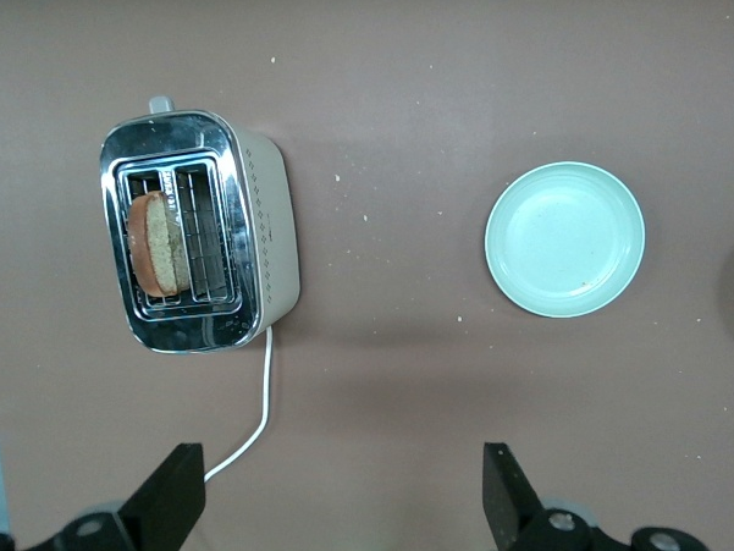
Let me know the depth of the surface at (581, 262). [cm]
60.9
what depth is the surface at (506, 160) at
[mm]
610
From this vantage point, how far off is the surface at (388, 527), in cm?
70.3
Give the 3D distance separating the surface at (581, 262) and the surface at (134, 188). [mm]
537
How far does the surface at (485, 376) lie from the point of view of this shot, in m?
0.653
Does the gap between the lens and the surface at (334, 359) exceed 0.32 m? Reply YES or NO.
YES
